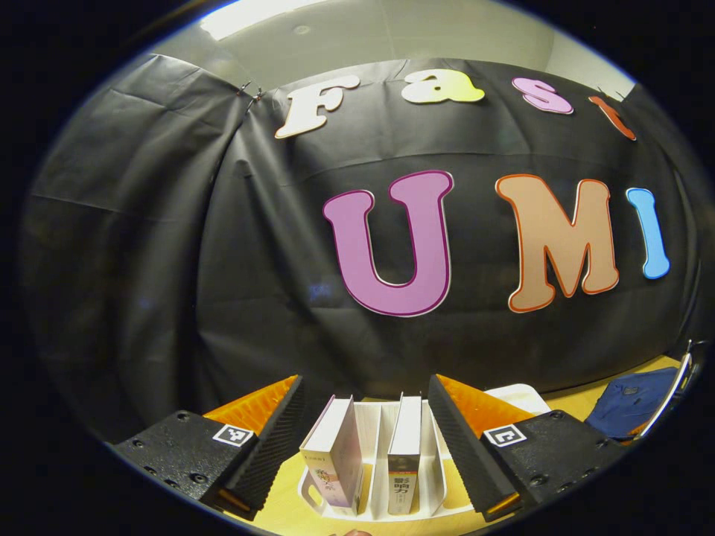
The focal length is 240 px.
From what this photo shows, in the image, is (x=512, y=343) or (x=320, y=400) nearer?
(x=512, y=343)

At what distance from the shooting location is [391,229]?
1.566 feet

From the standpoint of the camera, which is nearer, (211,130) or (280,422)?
(280,422)

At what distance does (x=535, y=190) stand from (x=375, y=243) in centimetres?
36.3

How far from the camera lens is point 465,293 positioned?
43.3cm

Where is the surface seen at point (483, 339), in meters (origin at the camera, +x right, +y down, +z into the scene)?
(0.263, 0.170, 0.428)

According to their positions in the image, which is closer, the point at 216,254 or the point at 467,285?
the point at 467,285

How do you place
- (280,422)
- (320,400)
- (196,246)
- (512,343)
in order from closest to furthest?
1. (280,422)
2. (512,343)
3. (196,246)
4. (320,400)

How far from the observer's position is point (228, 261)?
53.3 cm

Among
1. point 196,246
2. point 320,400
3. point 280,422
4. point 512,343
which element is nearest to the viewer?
point 280,422

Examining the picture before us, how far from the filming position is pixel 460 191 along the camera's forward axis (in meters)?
0.42

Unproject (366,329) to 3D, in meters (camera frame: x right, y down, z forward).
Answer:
(0.019, 0.163, 0.541)

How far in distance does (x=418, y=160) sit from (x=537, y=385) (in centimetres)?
67.1

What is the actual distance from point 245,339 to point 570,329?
0.77 m

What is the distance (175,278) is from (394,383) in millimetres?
612

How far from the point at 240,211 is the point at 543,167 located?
0.74 m

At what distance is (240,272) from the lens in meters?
0.55

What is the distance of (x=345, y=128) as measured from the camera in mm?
546

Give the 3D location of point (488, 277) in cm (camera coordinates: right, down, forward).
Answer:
(25.2, 1.9, 41.2)

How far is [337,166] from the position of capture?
1.761 ft

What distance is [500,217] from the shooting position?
39.1 centimetres

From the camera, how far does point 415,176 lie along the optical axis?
387 millimetres

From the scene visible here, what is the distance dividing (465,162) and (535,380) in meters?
0.59
